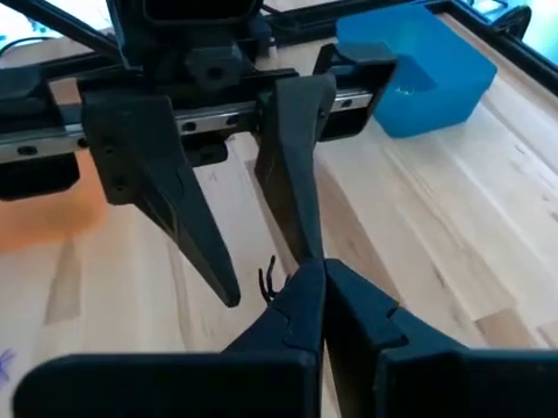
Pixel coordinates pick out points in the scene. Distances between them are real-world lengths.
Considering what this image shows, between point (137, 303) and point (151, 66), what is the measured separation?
0.807 ft

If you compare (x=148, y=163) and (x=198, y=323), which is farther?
(x=198, y=323)

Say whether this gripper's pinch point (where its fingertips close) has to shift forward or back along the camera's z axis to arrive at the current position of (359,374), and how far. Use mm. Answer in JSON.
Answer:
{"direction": "back", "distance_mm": 40}

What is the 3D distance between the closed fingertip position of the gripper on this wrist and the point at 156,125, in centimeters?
8.0

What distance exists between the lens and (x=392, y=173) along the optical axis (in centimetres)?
41.1

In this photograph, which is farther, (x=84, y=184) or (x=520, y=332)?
(x=84, y=184)

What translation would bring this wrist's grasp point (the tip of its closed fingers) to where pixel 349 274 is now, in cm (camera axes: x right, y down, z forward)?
(0.3, -0.2, -1.8)

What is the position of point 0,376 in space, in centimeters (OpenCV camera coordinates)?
(-22.3, 13.5, 30.7)

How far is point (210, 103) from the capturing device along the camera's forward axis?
16.7cm

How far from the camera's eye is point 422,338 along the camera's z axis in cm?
6.1

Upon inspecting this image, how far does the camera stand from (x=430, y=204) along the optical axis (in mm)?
380

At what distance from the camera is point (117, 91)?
14.1 centimetres

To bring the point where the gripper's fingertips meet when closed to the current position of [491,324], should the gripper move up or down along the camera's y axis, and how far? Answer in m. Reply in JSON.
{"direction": "down", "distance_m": 0.077}

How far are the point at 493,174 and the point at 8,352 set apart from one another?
0.49 m

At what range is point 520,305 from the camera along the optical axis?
30.9 centimetres

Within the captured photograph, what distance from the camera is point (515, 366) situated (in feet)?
0.11

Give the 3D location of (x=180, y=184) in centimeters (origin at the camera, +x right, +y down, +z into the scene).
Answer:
(-3.5, -0.9, 13.7)

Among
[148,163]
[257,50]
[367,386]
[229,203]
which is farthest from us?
[229,203]

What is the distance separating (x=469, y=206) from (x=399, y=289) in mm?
124

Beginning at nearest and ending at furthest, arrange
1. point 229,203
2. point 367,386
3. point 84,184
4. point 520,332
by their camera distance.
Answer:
point 367,386
point 520,332
point 84,184
point 229,203

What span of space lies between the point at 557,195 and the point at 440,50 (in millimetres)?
235

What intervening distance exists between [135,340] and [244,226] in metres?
0.14

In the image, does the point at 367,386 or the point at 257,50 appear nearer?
the point at 367,386

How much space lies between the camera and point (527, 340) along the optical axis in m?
0.29

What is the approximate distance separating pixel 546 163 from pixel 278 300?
446 millimetres

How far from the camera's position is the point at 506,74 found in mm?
505

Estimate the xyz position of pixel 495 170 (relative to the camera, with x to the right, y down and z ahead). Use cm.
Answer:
(23.7, -4.3, 40.2)
